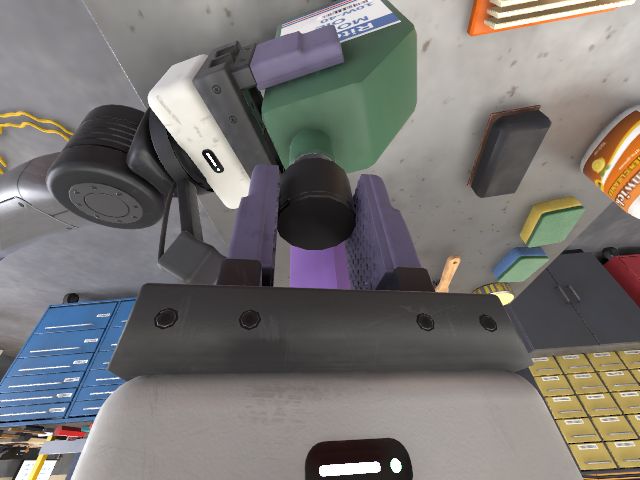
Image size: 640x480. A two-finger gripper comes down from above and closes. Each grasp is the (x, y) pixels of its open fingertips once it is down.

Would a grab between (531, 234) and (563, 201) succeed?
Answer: No

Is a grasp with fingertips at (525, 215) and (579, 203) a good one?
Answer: Yes

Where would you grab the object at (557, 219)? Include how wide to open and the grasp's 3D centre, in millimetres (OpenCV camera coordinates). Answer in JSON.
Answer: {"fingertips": [[524, 218], [581, 198]], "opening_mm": 86, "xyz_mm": [413, -55, 478]}

